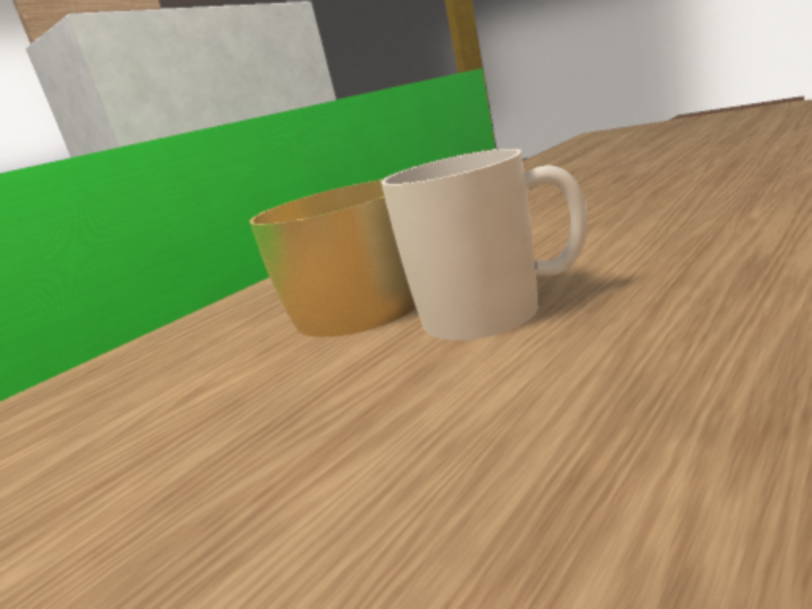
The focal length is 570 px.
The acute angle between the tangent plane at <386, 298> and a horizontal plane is 80 deg.
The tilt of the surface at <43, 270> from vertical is 0 deg.
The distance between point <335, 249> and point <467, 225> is 3.7 inches.
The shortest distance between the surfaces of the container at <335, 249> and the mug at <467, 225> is 0.2 inches.
